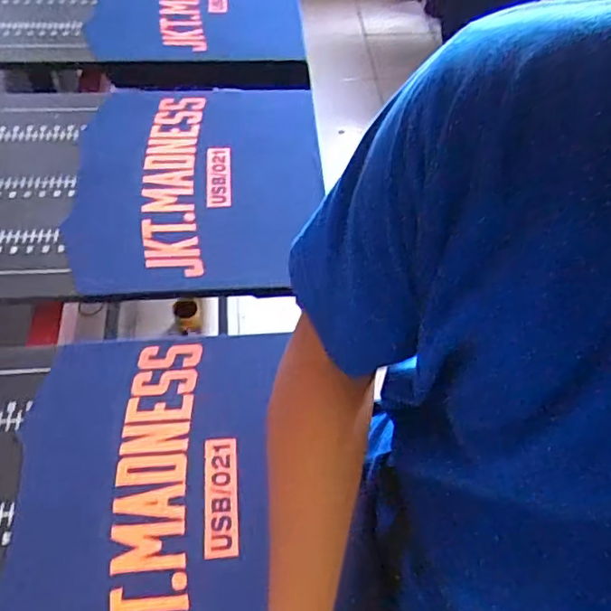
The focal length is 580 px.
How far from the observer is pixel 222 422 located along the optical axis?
64.9cm

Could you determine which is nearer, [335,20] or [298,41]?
[298,41]

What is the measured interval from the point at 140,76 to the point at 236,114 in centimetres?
21.8

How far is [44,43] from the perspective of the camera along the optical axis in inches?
40.90

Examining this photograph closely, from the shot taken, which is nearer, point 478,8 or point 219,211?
point 219,211

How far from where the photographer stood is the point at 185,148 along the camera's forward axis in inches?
35.67

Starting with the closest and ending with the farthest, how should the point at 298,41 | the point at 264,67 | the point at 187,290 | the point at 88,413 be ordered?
the point at 88,413 < the point at 187,290 < the point at 264,67 < the point at 298,41

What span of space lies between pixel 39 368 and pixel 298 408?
39.4 cm

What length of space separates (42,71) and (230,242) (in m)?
0.56

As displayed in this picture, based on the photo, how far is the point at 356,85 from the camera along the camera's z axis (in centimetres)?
269.3

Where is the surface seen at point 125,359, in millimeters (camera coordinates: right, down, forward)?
(-214, 64, 688)

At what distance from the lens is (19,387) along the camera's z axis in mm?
664

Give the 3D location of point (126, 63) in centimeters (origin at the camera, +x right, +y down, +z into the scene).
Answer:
(-31.0, -41.7, 100.1)

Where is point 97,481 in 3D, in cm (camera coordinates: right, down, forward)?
(-21.9, 18.5, 60.9)

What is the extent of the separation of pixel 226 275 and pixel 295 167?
0.23 meters

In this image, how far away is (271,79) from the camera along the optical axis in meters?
1.05

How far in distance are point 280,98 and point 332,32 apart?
65.12 inches

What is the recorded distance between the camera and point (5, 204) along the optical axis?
2.707 ft

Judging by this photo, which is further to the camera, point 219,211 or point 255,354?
point 219,211

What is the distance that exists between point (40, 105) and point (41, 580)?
728 millimetres

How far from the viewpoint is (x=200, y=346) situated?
0.70 meters

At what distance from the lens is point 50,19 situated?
108.5 cm

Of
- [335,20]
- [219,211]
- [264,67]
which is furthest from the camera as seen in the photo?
[335,20]
